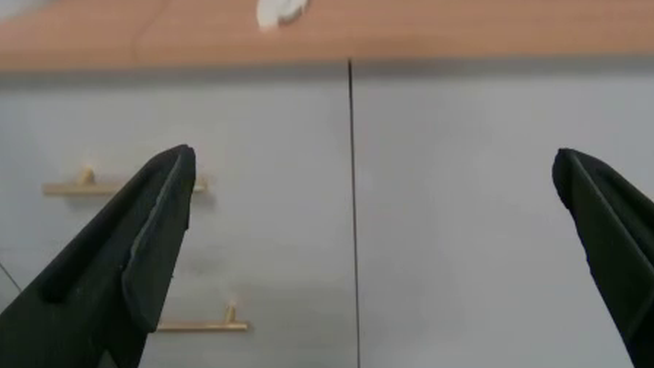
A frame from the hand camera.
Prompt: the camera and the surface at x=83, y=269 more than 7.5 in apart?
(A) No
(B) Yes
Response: A

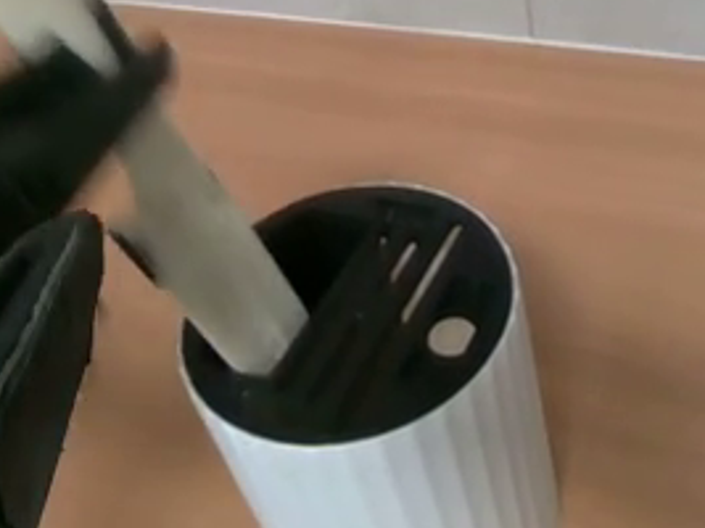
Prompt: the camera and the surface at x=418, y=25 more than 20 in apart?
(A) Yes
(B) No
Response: A

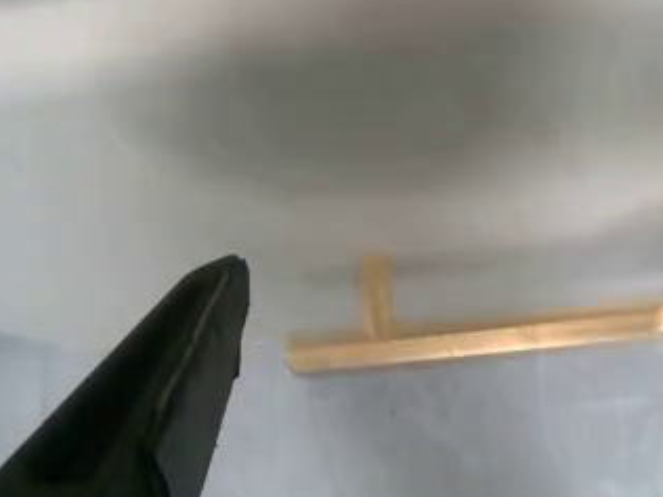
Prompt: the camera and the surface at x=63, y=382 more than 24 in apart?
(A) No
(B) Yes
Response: B

